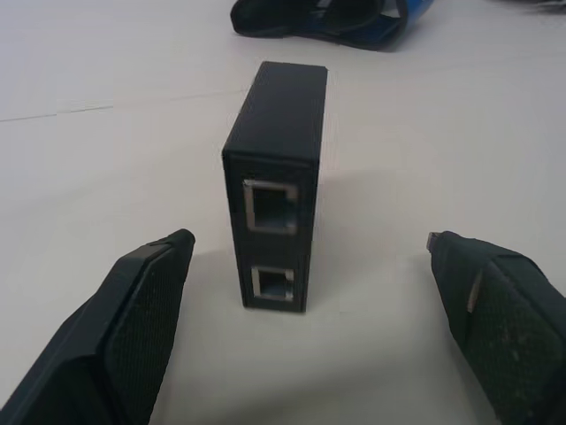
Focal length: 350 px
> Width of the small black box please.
20 mm.
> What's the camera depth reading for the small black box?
71 mm.
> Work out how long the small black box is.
70 mm.
